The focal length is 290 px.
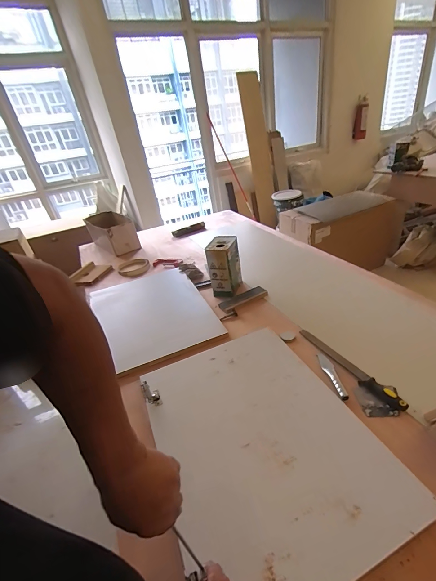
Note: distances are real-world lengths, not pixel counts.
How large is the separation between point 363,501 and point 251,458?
0.244 metres

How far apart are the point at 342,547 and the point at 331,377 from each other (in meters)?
0.415

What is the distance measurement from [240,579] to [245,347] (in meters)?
0.598

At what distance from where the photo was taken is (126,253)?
6.642ft

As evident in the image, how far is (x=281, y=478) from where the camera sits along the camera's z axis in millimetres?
599

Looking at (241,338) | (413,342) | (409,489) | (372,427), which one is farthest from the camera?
(413,342)

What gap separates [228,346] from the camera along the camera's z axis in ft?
3.286

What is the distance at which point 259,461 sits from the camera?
2.101ft

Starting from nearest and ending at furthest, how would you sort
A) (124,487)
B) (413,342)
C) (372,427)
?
(124,487) < (372,427) < (413,342)

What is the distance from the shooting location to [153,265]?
1.749 metres

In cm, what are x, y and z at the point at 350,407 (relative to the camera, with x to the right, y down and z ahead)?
(35.8, 31.8, 73.7)

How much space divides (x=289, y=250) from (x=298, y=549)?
1484 mm

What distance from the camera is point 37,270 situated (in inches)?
13.08

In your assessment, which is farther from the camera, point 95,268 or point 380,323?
point 95,268

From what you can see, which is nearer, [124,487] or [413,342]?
[124,487]

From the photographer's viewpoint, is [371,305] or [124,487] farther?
[371,305]

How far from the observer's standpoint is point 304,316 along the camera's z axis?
4.775ft

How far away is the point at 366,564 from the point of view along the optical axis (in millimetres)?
445

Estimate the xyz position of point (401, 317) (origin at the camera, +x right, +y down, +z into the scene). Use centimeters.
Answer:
(85.7, 12.9, 128.4)

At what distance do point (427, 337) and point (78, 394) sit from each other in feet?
4.687

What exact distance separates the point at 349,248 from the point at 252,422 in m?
2.138

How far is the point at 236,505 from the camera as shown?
1.882ft

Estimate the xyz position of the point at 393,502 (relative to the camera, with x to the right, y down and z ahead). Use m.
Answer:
(0.340, 0.412, 0.510)
